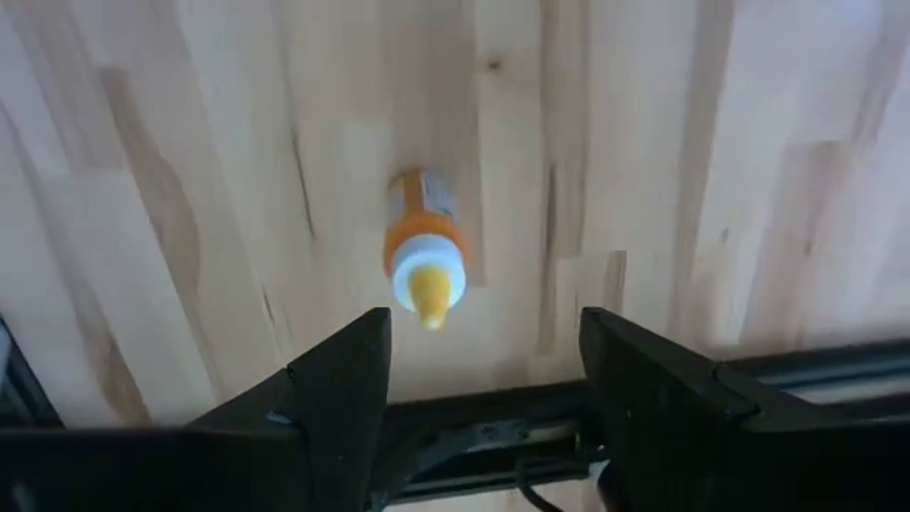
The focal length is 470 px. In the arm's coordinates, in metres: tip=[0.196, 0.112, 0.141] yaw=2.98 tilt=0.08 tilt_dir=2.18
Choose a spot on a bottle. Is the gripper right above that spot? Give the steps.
Bottle: pixel (424, 251)
Going straight down, the gripper lands at: (458, 174)
Offset right in the image ≈ -0.018 m
Offset up in the image ≈ -0.006 m
Image right, in the arm's axes = (cos(yaw), sin(yaw)) = (cos(2.98), sin(2.98)) = (-0.987, 0.161)
Image up, in the arm's axes = (-sin(yaw), cos(yaw)) = (-0.161, -0.987)
Move = offset right · image right + offset up · image up = -0.018 · (-0.987, 0.161) + (-0.006) · (-0.161, -0.987) = (0.019, 0.003) m
Target = tip + move = (0.196, 0.112) + (0.019, 0.003) = (0.215, 0.115) m
Length of the move = √(0.019² + 0.003²) = 0.019 m
Lined up (within 0.02 m)? 0.019 < 0.02, so yes
